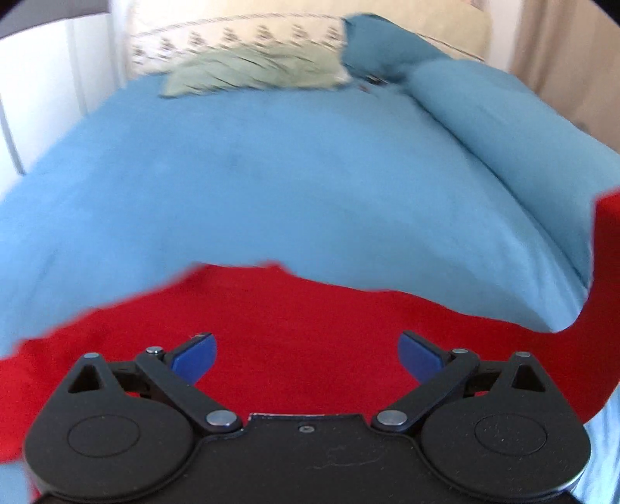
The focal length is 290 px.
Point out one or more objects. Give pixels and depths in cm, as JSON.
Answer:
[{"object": "rolled blue duvet", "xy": [504, 128], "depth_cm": 45.0}, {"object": "pale green patterned pillow", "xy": [252, 74], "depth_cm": 78.6}, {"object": "red knitted garment", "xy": [310, 330], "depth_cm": 27.7}, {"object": "blue bed cover", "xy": [271, 175], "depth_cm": 46.1}, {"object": "white patterned pillow", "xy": [233, 39], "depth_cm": 92.7}]

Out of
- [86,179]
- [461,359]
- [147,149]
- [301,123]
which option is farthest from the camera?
[301,123]

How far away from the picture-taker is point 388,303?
301 mm

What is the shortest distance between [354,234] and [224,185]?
0.225 m

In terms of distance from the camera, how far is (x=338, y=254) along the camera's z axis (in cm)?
35.3

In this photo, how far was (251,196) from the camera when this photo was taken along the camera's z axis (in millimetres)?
419

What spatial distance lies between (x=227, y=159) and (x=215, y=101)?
394 mm

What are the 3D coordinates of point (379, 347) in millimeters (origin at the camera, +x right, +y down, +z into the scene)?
(69, 76, 267)

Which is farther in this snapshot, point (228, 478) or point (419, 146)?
point (419, 146)

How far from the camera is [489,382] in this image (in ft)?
0.270

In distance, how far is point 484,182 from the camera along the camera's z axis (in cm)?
49.3

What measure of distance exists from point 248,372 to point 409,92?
1.003m

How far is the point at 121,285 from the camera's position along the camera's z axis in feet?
0.972

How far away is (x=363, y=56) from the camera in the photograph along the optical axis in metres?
0.922

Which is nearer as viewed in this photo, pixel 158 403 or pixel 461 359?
pixel 158 403

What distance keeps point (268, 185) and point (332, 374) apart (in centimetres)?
31.0

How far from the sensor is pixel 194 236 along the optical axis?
0.357 metres

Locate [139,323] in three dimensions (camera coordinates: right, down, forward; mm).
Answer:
(-181, 57, 264)
